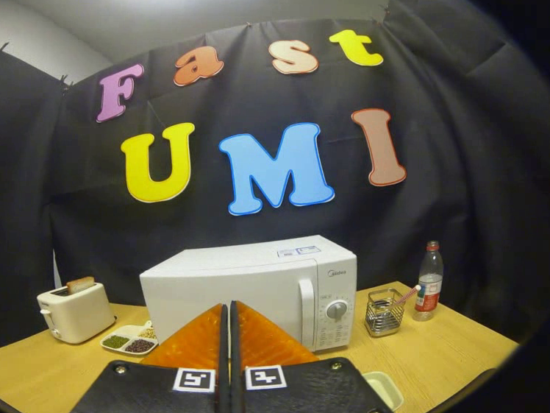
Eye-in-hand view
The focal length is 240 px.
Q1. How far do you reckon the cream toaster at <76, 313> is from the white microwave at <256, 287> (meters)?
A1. The straight-line distance between the cream toaster at <76, 313> and the white microwave at <256, 287> is 0.474 meters.

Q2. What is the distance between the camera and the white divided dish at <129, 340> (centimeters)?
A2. Looking through the camera, the white divided dish at <129, 340> is about 43.9 centimeters away.

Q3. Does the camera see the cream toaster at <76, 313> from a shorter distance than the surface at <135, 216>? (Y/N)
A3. Y.

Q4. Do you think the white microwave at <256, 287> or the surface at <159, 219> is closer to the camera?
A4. The nearer to the camera, of the white microwave at <256, 287> and the surface at <159, 219>, is the white microwave at <256, 287>.

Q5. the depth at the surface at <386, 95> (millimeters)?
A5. The depth of the surface at <386, 95> is 765 millimeters.

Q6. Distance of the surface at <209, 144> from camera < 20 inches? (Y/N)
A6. N.

